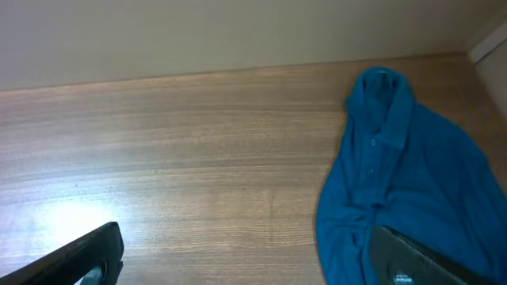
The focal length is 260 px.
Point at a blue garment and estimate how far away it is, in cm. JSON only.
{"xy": [410, 183], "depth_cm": 45.0}
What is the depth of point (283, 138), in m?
0.52
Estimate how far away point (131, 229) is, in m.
0.45
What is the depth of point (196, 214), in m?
0.46
